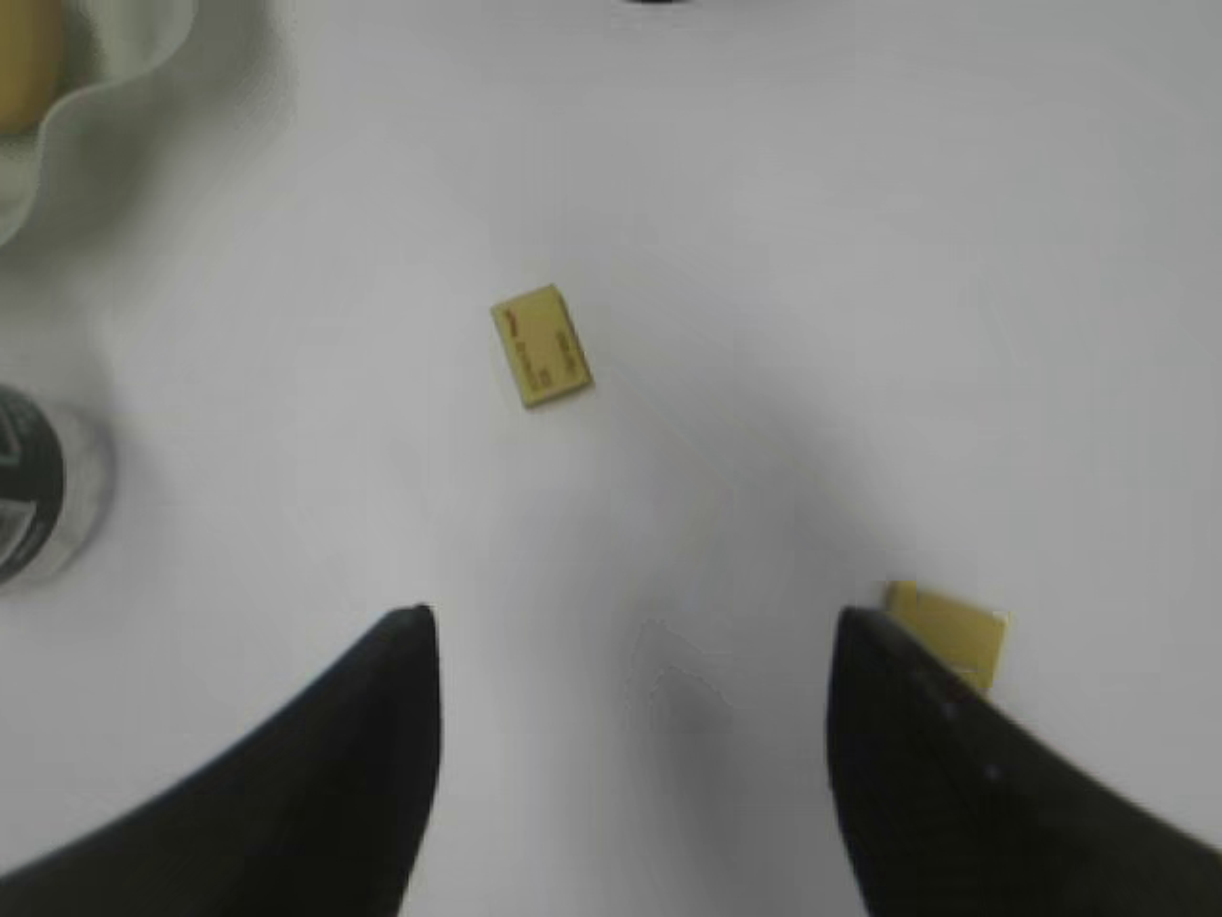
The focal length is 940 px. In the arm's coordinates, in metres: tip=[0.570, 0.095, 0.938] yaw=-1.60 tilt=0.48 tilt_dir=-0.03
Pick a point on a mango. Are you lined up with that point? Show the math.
Mango: pixel (23, 65)
Going straight down, the gripper lands at: (619, 593)
Offset right in the picture ~ -0.175 m
Offset up in the picture ~ 0.151 m
Picture right, in the arm's axes = (cos(yaw), sin(yaw)) = (cos(-1.60), sin(-1.60)) = (-0.029, -1.000)
Picture up, in the arm's axes = (-sin(yaw), cos(yaw)) = (1.000, -0.029)
Move = offset right * picture right + offset up * picture up = -0.175 * (-0.029, -1.000) + 0.151 * (1.000, -0.029) = (0.156, 0.171) m
Goal = tip + move = (0.570, 0.095) + (0.156, 0.171) = (0.726, 0.266) m
Length of the move = sqrt(0.156**2 + 0.171**2) = 0.231 m
Lined up (within 0.02 m)? 0.231 >= 0.02, so no
